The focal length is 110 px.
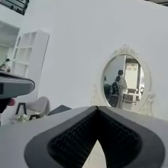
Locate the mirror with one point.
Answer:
(122, 78)

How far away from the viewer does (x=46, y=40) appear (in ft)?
6.64

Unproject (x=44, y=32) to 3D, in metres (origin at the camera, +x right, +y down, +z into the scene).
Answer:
(-0.755, -0.909, 1.955)

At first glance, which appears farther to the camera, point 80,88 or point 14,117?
point 14,117

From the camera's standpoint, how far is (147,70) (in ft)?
3.12

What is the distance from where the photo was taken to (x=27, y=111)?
6.341ft

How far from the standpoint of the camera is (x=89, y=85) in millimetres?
1387

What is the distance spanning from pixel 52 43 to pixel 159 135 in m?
2.09

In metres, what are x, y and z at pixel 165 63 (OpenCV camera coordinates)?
(0.728, -0.152, 0.877)

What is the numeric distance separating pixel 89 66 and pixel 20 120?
1258 millimetres

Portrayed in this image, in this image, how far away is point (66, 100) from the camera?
5.373 feet

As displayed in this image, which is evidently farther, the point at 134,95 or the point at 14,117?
the point at 14,117

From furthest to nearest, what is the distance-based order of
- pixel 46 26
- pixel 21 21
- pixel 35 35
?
pixel 21 21
pixel 46 26
pixel 35 35

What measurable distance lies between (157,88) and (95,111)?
3.393ft

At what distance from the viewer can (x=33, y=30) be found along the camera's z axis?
8.245ft

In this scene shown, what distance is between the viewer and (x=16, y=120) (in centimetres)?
165.5

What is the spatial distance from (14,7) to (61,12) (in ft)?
8.67
